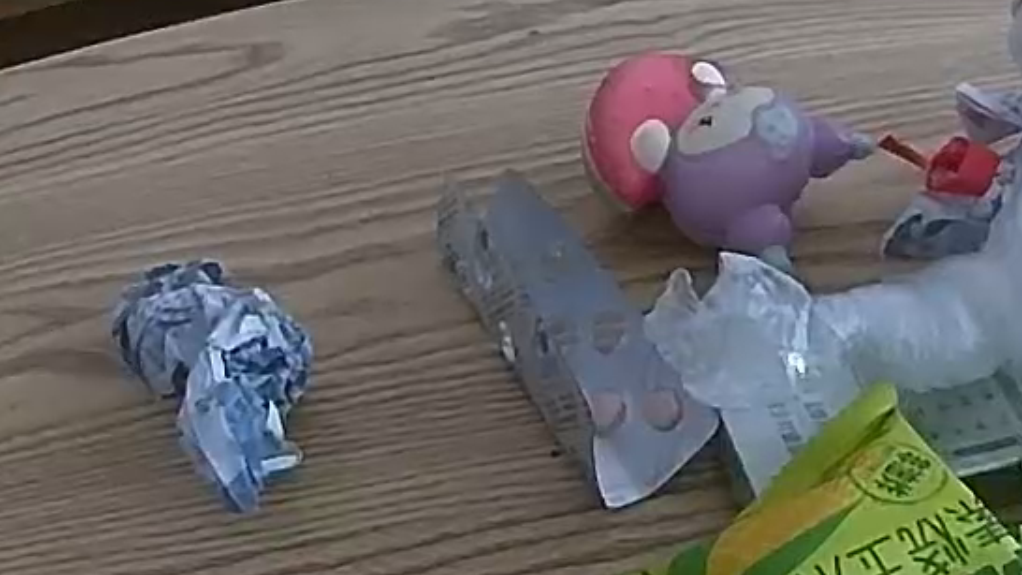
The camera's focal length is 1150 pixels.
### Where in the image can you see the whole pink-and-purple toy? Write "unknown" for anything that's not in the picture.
(721, 162)

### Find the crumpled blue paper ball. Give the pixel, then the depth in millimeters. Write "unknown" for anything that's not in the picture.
(219, 368), 266 millimetres

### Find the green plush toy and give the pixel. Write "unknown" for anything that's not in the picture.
unknown

